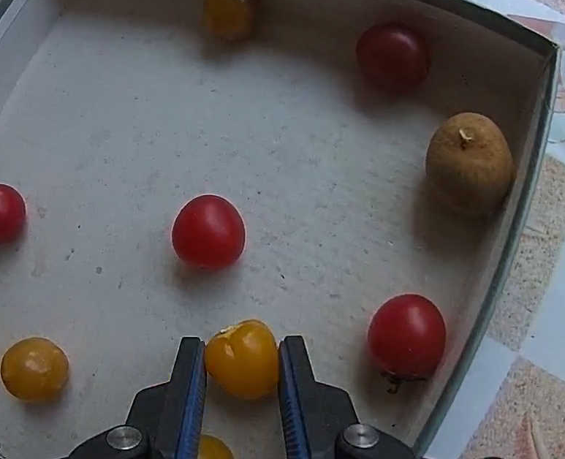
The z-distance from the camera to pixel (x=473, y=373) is 12.2 cm.
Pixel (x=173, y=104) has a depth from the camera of 15.5 cm.
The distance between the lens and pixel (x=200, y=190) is 14.6 cm.
